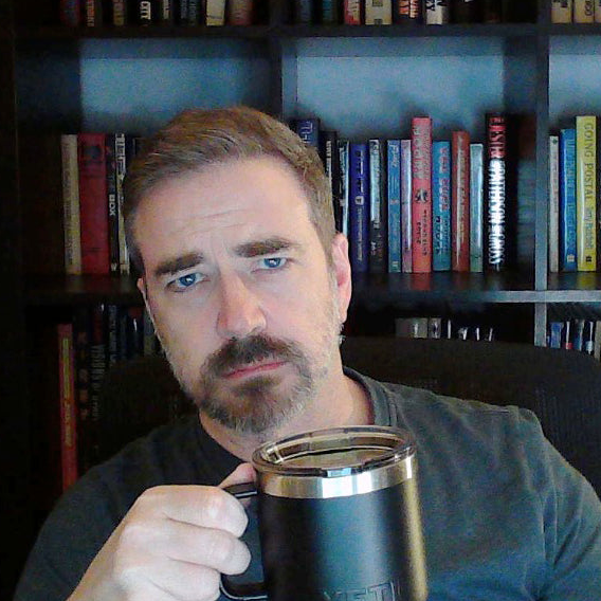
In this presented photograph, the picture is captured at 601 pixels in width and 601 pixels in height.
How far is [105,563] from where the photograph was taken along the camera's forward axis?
0.82 meters

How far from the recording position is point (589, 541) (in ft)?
3.65

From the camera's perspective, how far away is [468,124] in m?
2.06

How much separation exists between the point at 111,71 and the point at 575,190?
943mm

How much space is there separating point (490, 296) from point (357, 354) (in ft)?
1.35

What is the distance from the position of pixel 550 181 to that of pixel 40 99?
0.92 meters

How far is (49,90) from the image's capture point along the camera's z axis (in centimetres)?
187

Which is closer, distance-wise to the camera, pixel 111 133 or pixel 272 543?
pixel 272 543

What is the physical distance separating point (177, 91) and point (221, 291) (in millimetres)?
1067

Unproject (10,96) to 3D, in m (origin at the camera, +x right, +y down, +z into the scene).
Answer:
(-0.48, -0.33, 1.71)

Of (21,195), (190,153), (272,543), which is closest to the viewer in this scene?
(272,543)

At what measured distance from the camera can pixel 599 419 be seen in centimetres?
130

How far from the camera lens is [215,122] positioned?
46.6 inches

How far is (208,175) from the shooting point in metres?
1.14

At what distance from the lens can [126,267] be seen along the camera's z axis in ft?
6.26

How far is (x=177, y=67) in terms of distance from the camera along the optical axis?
2079 millimetres

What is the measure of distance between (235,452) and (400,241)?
30.9 inches

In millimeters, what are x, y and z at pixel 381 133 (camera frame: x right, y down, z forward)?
(163, -335, 2077)

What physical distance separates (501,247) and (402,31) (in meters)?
0.43

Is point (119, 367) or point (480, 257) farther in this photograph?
point (480, 257)

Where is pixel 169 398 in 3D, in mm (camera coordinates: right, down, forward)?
(-169, 127, 1340)

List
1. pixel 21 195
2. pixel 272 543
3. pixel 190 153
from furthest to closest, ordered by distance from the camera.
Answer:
pixel 21 195 > pixel 190 153 > pixel 272 543

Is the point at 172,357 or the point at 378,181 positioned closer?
the point at 172,357
